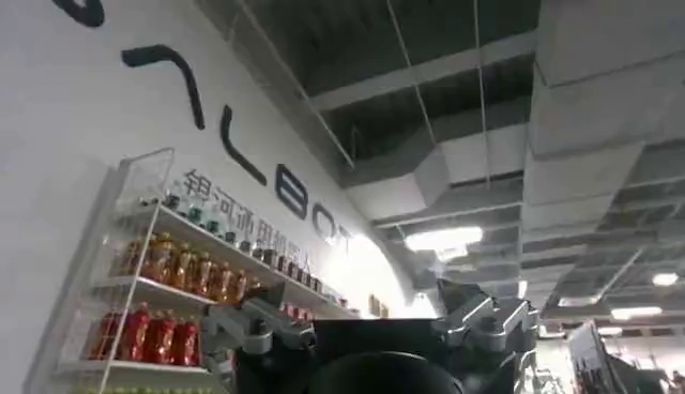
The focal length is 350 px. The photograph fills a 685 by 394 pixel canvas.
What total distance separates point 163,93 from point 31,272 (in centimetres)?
13.8

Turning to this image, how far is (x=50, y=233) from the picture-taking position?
164mm

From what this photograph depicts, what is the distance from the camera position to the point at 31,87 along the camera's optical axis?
16.8cm

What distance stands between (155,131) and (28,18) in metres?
0.079

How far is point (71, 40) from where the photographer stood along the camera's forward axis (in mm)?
190

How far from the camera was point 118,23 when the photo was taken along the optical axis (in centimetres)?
21.8

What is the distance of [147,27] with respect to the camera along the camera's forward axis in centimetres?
23.9

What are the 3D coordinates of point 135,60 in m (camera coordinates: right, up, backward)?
(-0.136, 0.092, -0.225)

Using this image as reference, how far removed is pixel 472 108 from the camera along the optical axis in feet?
1.495

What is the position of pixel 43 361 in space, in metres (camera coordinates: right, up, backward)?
(-0.133, -0.070, -0.152)

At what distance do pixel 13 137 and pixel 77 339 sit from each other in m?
0.097

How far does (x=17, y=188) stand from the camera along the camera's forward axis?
155 mm

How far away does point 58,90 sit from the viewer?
0.178 m

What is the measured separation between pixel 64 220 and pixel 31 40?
0.091 m

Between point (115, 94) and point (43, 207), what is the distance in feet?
0.265

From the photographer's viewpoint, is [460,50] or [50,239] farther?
[460,50]

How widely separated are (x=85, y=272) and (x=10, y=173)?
0.179 feet

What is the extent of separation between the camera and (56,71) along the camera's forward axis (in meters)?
0.179

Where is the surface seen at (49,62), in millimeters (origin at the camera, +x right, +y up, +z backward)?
(-152, 72, -177)

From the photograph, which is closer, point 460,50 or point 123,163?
point 123,163
